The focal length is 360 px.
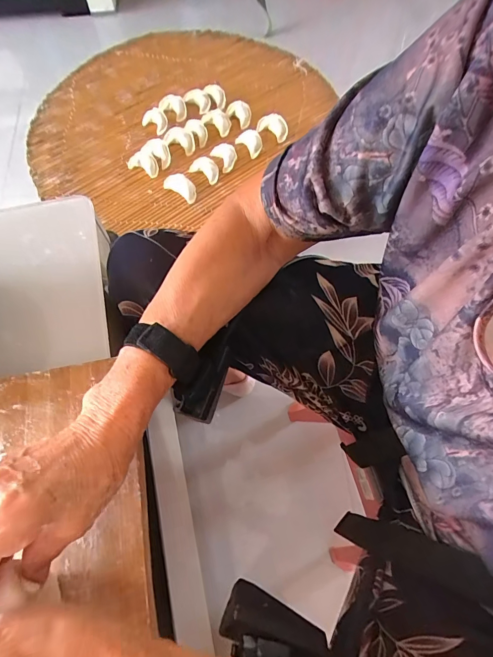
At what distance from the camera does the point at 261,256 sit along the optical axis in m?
0.318

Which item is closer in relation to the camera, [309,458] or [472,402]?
[472,402]

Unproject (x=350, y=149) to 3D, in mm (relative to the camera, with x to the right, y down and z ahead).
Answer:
(69, -118, 235)

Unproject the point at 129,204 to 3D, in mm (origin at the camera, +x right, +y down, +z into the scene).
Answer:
(-210, -223, 643)

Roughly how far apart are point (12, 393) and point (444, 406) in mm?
341

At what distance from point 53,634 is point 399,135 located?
337mm

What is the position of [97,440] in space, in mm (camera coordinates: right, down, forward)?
(-98, 74, 236)

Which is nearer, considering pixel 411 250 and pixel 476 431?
pixel 476 431

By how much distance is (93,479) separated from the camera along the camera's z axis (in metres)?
0.227

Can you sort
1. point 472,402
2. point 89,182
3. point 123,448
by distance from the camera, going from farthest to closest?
point 89,182 → point 123,448 → point 472,402

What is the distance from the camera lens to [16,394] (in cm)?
31.2

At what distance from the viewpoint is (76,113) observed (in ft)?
2.532

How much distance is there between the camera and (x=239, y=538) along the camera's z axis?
25.14 inches

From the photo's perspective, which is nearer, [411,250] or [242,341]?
[411,250]

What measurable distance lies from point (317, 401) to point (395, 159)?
250 mm

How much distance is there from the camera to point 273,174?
29.1 centimetres

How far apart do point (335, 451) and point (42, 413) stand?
1.874 feet

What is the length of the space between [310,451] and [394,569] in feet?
1.287

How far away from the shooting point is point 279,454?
71.9 cm

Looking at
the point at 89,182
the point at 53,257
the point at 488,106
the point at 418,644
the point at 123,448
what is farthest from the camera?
the point at 89,182

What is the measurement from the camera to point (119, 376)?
10.47 inches

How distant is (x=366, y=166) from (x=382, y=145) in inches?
0.61

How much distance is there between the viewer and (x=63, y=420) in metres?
0.304
